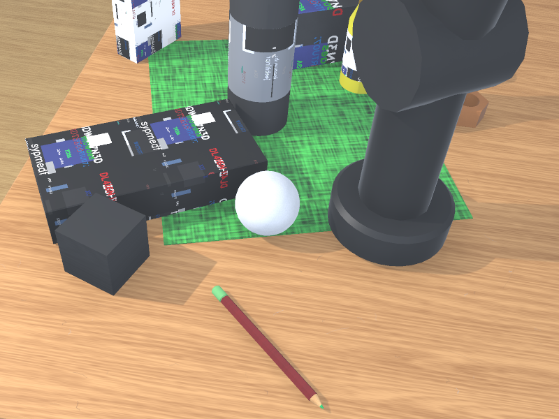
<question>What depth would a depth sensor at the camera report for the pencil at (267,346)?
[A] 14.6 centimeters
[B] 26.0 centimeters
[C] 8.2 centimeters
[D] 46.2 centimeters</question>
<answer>D</answer>
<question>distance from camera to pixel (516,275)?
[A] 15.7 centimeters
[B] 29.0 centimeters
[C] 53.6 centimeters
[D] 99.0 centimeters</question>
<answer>C</answer>
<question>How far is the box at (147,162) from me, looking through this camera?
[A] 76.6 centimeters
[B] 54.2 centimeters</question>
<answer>B</answer>
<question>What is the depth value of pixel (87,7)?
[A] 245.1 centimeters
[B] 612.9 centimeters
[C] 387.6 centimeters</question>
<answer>A</answer>
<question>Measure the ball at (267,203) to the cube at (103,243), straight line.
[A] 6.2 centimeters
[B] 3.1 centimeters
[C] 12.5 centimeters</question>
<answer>C</answer>
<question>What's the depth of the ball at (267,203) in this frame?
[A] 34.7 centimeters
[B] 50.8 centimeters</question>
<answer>B</answer>
